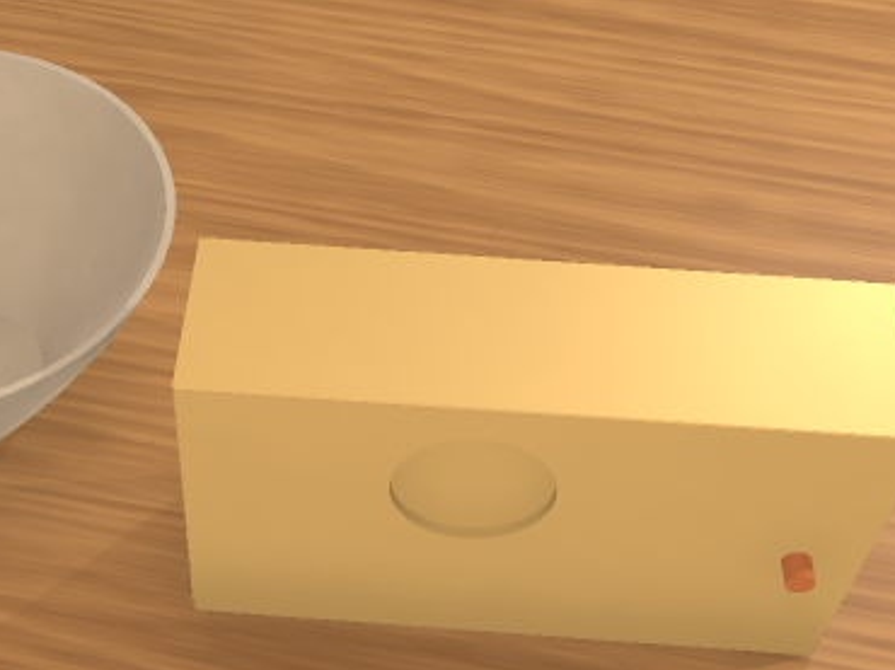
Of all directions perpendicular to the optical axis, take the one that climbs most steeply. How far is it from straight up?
47 degrees.
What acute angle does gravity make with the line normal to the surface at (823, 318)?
0 degrees.
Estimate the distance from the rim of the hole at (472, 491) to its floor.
0.3 cm.
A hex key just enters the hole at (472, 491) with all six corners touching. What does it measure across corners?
4.5 cm.
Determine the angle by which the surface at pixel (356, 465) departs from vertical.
0 degrees.
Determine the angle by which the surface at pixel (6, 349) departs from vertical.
90 degrees.
